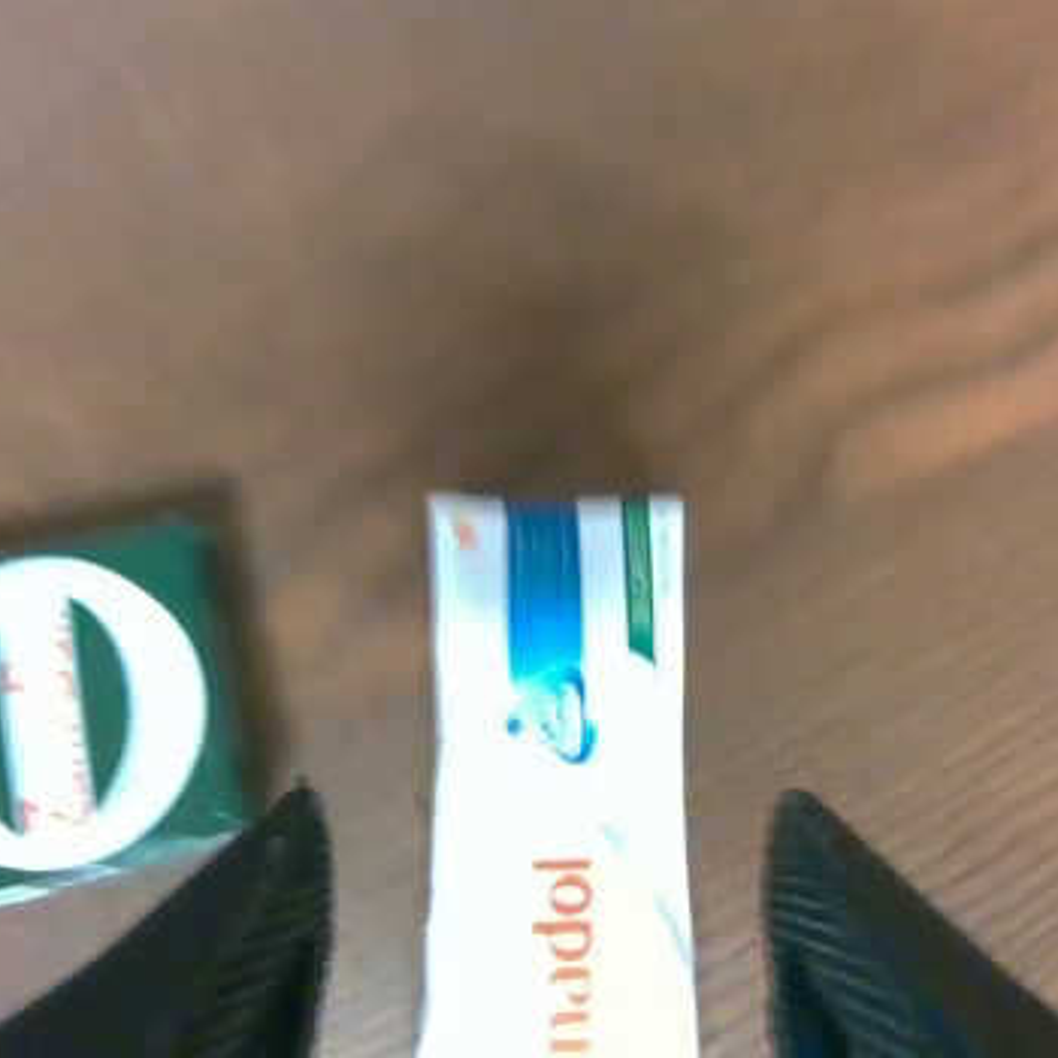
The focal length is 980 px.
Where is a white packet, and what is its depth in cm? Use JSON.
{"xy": [560, 896], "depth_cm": 17.2}
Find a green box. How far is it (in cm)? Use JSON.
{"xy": [55, 739], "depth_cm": 18.2}
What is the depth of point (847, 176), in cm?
25.0
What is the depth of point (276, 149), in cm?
24.4
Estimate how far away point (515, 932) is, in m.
0.171
